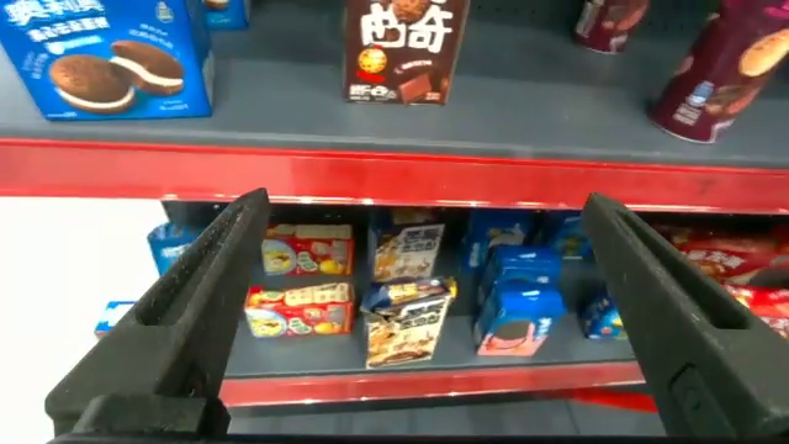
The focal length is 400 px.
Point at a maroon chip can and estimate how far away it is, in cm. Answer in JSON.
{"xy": [741, 47], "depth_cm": 32.3}
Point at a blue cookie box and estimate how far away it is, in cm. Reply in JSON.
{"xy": [44, 32], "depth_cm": 24.5}
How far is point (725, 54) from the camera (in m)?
0.33
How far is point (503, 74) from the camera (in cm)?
41.6
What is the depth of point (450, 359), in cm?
63.8
